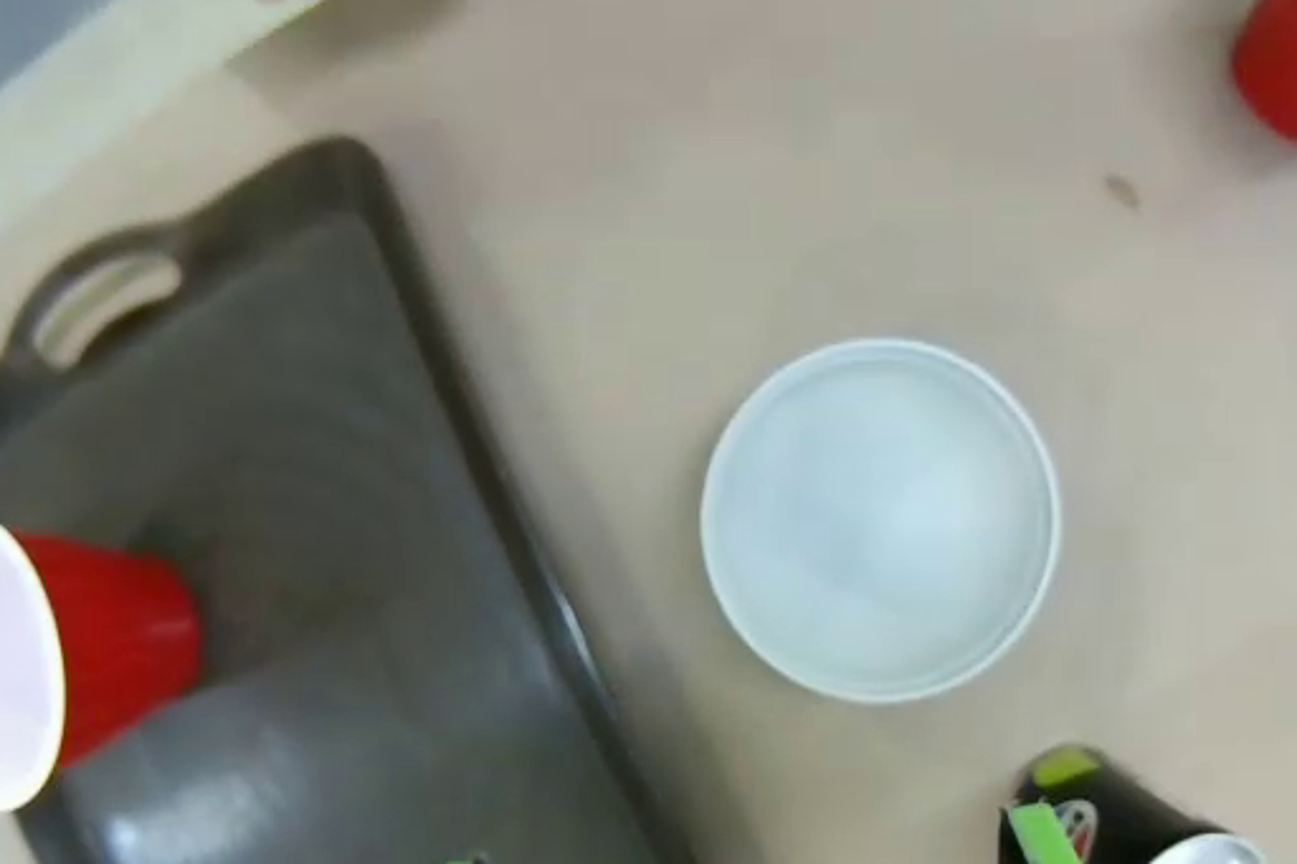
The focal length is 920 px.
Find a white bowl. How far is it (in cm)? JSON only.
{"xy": [880, 490], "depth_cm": 32.3}
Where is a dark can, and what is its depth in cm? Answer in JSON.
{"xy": [1146, 852], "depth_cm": 21.7}
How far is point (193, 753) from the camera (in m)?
0.33
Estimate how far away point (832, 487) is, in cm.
32.4
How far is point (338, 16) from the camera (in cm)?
33.9
